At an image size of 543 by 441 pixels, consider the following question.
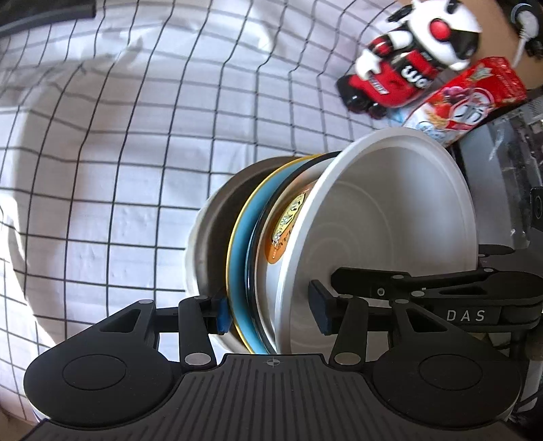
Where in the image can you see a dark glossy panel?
(502, 176)

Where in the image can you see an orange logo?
(285, 230)

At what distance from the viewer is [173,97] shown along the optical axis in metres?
0.25

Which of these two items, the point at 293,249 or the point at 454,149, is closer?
the point at 293,249

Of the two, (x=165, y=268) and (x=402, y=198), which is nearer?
(x=402, y=198)

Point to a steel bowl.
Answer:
(210,237)

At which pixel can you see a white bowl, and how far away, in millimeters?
(390, 216), 163 millimeters

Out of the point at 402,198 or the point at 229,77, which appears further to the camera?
the point at 229,77

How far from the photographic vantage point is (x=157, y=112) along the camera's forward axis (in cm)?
23.7

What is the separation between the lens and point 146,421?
3.6cm

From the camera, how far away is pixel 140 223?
0.704 feet

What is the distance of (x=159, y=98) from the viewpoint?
240mm

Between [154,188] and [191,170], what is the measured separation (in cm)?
4.1

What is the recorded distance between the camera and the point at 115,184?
0.21 meters

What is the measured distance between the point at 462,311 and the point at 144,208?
25.5cm

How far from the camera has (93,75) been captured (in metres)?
0.20

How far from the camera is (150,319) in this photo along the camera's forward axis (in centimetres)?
7.5

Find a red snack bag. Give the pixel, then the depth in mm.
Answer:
(465, 104), 259 mm

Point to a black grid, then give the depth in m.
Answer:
(119, 152), 0.215 m

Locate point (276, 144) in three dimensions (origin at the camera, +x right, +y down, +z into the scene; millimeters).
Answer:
(6, -95, 285)

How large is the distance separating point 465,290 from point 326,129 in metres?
0.27

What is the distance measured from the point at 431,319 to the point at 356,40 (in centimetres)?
40.9

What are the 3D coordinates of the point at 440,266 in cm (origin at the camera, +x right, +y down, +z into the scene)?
(11.9, 2.9, 14.9)
